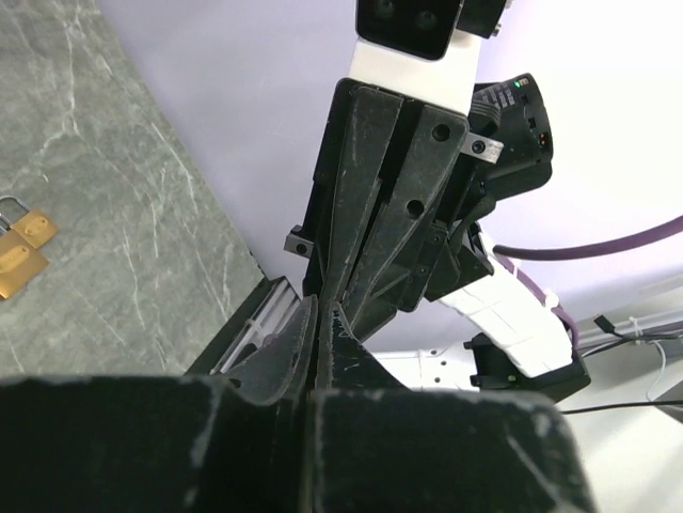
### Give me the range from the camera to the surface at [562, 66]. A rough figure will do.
23 inches, roughly.

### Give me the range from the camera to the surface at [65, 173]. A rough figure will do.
19 inches, roughly.

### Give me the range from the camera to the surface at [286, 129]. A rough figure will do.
27 inches, roughly.

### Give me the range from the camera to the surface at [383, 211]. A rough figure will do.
7 inches, roughly.

